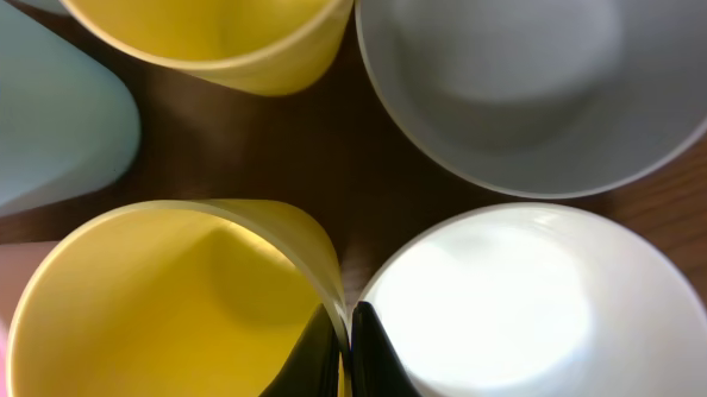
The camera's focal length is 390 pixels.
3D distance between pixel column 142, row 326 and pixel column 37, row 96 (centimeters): 7.2
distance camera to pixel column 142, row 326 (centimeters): 11.8
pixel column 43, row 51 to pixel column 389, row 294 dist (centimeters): 14.5
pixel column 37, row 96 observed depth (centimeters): 9.9
